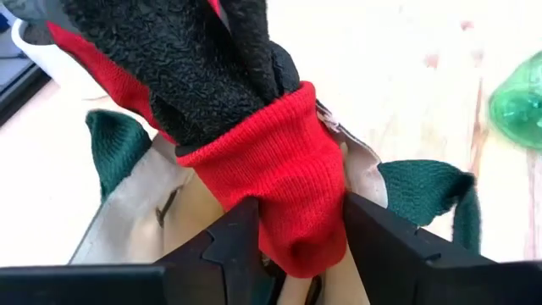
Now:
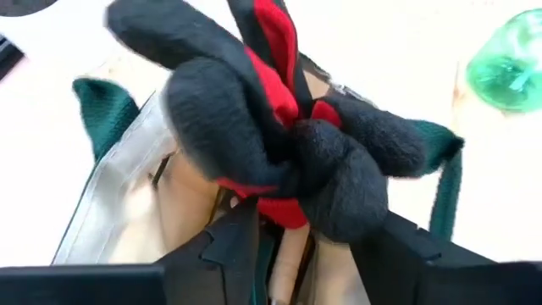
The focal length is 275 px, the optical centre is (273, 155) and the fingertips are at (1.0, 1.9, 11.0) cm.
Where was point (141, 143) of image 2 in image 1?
[150, 176]
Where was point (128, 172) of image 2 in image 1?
[136, 207]
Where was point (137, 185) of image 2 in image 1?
[144, 220]
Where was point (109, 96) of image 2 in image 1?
[122, 126]
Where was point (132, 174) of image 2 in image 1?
[140, 208]
